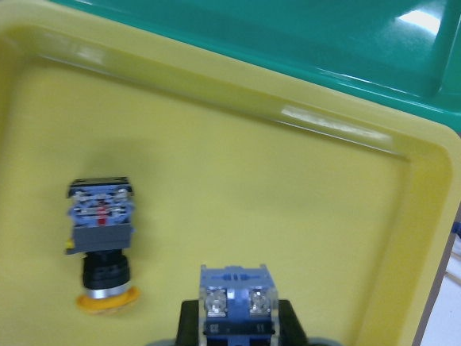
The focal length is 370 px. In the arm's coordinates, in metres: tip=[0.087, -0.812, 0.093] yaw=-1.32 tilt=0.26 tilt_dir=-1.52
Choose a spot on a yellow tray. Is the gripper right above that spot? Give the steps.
Yellow tray: pixel (255, 166)
Where the gripper would land: (236, 325)
Gap right in the image ≈ 0.042 m
Gap up in the image ≈ 0.062 m
Image right, in the arm's axes = (cos(yaw), sin(yaw)) = (cos(-1.32), sin(-1.32)) = (0.248, -0.969)
Image up, in the arm's axes = (-sin(yaw), cos(yaw)) = (0.969, 0.248)
Move = gap right × image right + gap up × image up = 0.042 × (0.248, -0.969) + 0.062 × (0.969, 0.248) = (0.070, -0.025) m
New position = tip + move = (0.087, -0.812) + (0.070, -0.025) = (0.157, -0.837) m
Length of the move = √(0.070² + (-0.025)²) = 0.074 m
Lined up (within 0.02 m)? 0.074 ≥ 0.02, so no
